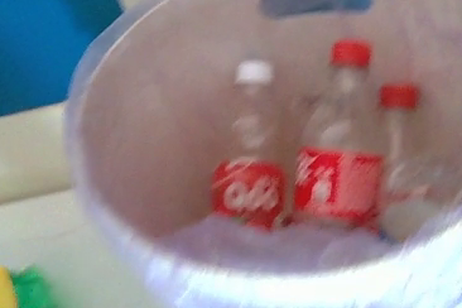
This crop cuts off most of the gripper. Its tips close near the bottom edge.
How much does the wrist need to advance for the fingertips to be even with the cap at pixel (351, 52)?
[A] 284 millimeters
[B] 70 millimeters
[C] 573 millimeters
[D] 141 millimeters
A
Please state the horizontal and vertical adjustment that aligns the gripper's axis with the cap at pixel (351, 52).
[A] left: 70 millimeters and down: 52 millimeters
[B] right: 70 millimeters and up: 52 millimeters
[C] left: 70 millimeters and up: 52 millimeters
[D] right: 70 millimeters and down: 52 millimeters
D
